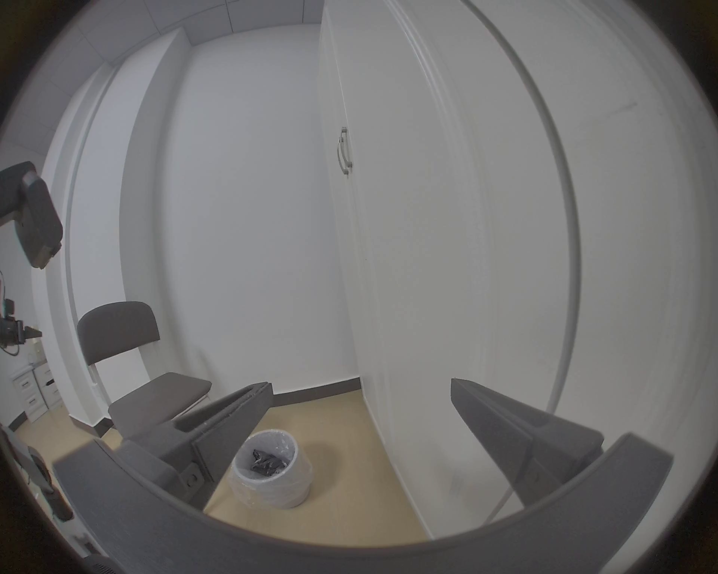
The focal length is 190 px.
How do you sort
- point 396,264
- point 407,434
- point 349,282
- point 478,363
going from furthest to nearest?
point 349,282
point 407,434
point 396,264
point 478,363

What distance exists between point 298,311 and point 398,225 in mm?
872

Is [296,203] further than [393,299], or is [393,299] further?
[296,203]

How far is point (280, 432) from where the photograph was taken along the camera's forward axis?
54.7 cm

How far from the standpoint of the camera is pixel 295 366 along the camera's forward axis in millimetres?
1031

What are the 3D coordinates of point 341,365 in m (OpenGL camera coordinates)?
(-0.108, -0.455, -1.094)

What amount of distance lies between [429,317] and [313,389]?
1.085m

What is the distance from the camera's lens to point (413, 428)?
317 millimetres

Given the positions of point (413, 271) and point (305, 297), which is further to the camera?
point (305, 297)

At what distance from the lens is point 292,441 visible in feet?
1.722

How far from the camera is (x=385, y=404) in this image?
48.1cm

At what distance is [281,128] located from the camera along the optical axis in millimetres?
862

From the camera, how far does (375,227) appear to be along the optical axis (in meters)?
0.340

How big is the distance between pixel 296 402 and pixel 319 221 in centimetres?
107.1

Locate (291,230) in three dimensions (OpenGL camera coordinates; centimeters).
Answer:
(-35.5, 29.9, -95.5)

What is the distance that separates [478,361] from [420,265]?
4.72 inches

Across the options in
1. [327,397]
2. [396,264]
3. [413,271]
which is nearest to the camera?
[413,271]

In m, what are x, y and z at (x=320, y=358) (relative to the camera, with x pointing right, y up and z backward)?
(-0.225, -0.403, -1.062)

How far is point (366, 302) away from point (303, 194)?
767 mm

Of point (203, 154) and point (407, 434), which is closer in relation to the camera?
point (407, 434)

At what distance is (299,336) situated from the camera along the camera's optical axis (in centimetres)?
102.1

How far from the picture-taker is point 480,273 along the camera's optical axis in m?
0.134

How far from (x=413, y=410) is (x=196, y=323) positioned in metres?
1.161
